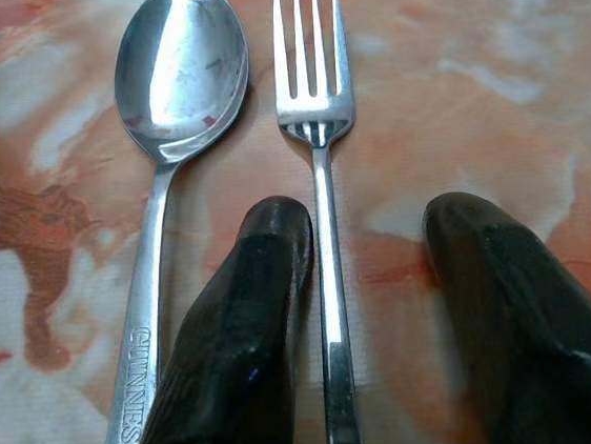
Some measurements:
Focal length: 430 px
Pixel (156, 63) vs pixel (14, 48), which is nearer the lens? Pixel (156, 63).
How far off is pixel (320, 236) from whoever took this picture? Approximately 107 millimetres.
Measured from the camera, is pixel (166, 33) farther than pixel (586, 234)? Yes.
